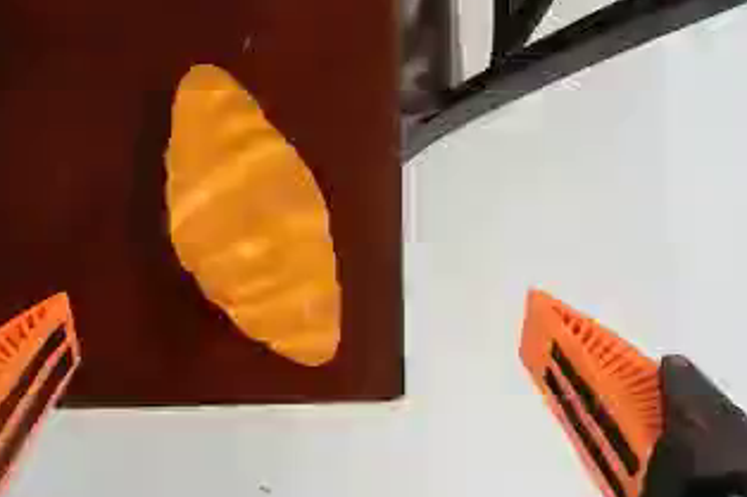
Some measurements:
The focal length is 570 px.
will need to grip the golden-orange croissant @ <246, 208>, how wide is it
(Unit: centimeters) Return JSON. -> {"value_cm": 6.6}
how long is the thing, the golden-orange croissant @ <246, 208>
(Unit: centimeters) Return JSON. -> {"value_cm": 12.0}
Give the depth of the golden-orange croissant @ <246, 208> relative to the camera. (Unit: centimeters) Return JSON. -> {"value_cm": 22.9}
